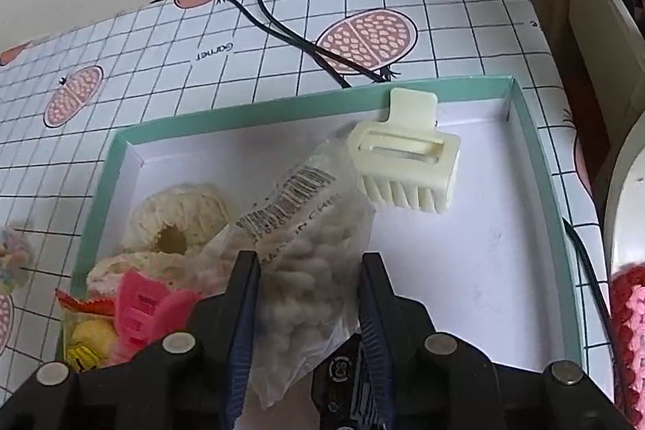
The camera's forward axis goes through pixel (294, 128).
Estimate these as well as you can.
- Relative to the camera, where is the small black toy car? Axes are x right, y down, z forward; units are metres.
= (0.016, 0.089, 0.124)
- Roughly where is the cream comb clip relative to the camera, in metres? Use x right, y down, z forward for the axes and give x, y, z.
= (0.042, 0.005, 0.178)
